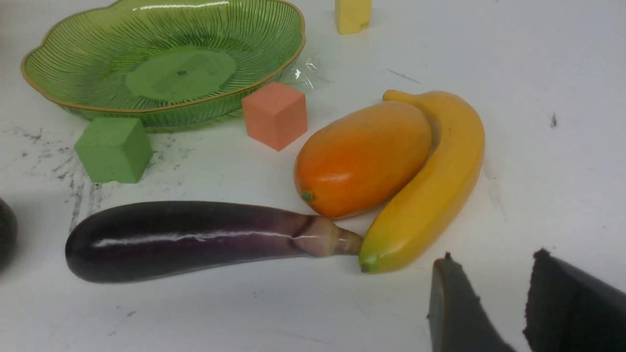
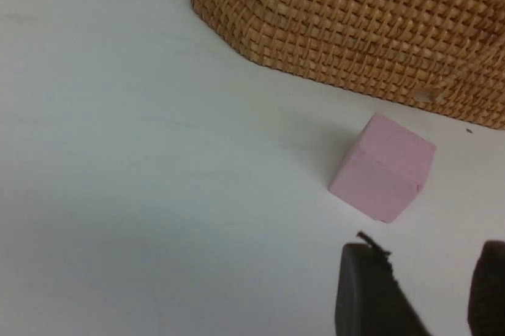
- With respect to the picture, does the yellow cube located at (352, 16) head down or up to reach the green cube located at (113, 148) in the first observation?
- Down
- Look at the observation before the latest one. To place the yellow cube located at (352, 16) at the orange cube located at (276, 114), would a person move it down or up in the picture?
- Down
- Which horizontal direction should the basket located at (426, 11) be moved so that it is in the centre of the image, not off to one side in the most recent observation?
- Left
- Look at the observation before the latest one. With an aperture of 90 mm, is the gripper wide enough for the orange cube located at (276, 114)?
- Yes
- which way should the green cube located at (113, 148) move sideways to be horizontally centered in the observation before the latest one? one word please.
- Right
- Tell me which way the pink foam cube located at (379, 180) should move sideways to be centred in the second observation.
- Left
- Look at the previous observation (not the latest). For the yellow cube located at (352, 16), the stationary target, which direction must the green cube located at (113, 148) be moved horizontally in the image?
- Right
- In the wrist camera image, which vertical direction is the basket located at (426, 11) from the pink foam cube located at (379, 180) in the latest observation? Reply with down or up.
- Up
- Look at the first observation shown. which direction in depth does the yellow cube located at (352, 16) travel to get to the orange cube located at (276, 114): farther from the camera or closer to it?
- Closer
